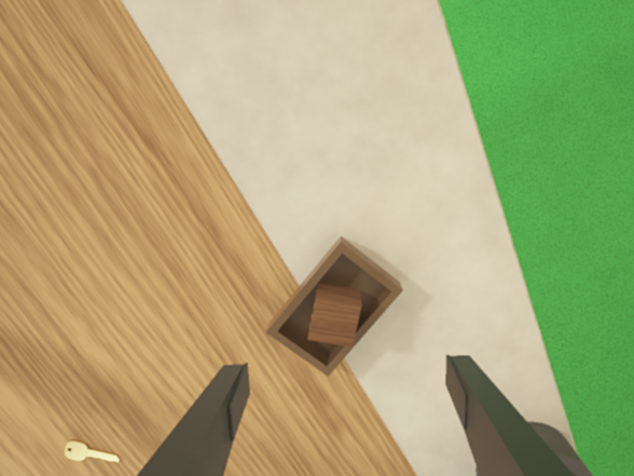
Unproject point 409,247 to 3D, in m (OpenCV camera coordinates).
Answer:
(0.080, 0.008, 0.393)

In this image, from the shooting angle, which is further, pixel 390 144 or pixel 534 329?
pixel 534 329

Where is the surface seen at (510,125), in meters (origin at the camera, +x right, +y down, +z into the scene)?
(0.512, -0.296, 1.179)

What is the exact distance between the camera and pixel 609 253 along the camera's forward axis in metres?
1.240

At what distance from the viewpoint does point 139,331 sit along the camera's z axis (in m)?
0.421

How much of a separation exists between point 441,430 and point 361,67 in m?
0.333

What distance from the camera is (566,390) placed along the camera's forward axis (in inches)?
52.85

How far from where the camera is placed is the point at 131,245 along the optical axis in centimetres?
40.4

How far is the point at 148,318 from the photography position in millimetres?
418

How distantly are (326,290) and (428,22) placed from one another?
0.740ft

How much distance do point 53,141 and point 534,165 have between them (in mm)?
1137

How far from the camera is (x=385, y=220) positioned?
0.389 m

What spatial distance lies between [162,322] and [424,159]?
262mm

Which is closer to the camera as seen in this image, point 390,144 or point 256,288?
point 390,144

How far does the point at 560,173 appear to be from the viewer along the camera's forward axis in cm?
119.9

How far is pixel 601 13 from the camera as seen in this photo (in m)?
1.104
